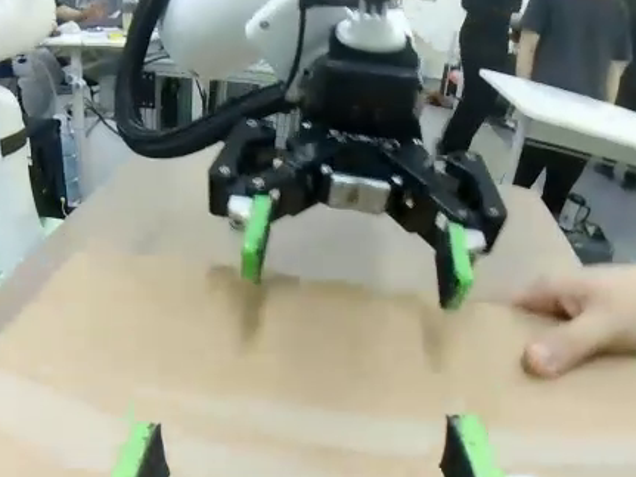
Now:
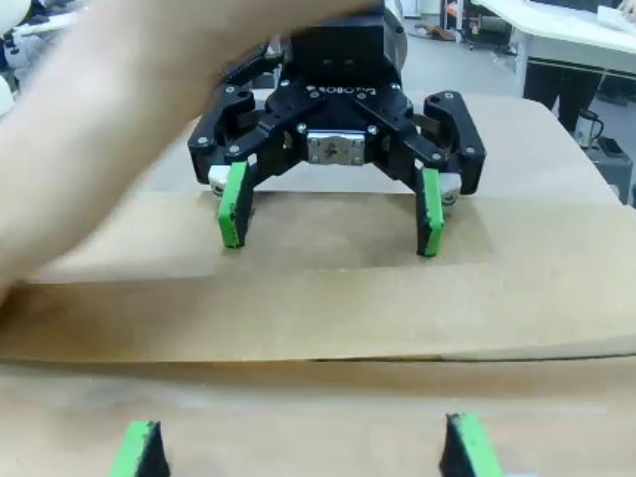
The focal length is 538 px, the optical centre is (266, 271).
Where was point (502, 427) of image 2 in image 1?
out of view
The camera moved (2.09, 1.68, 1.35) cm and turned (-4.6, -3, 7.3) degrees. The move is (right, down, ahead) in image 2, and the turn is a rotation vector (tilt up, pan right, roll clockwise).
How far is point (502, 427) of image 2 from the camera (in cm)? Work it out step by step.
Match in image 1: out of view, so can't triangulate
Depth by eye ≈ 14.6 cm
